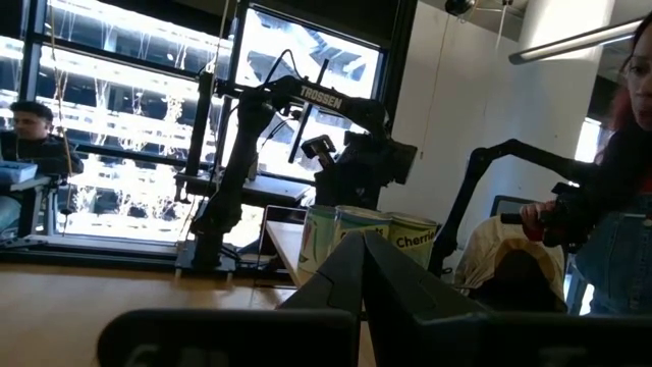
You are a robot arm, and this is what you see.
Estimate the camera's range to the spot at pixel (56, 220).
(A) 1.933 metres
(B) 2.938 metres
(A) 1.933 metres
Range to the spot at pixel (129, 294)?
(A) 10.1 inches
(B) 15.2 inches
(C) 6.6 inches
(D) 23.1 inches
(D) 23.1 inches
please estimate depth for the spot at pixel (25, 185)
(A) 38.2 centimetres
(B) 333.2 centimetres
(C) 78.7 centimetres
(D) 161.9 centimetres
(D) 161.9 centimetres
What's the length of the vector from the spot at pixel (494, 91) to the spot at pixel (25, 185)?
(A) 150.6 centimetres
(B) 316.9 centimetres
(B) 316.9 centimetres
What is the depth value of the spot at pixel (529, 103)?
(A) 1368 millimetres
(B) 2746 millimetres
(B) 2746 millimetres
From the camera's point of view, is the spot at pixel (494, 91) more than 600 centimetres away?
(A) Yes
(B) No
(B) No
